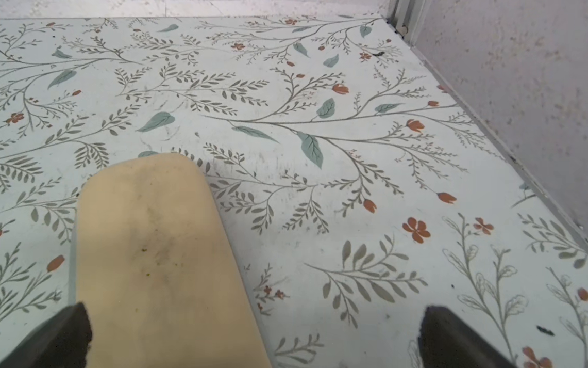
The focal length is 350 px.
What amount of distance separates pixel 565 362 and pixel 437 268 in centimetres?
6.4

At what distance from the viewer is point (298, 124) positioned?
0.296 metres

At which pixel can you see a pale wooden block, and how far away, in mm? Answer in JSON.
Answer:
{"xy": [152, 257], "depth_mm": 153}

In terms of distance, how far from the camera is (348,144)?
28.6 cm

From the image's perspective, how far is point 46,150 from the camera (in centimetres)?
24.4

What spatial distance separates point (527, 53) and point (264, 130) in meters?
0.260

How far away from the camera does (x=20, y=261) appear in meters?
0.191

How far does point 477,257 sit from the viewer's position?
232 millimetres

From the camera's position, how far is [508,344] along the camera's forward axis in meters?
0.201

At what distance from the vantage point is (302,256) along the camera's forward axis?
217mm

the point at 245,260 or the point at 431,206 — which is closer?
the point at 245,260

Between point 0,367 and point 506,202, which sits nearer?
point 0,367

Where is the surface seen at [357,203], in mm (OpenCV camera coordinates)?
(42, 11, 247)

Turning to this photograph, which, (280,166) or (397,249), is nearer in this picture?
(397,249)

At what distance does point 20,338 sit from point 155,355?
3.61 inches

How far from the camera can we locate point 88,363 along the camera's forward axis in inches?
5.16

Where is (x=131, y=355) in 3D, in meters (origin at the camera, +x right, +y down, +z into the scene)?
(-0.060, 0.058, 0.131)
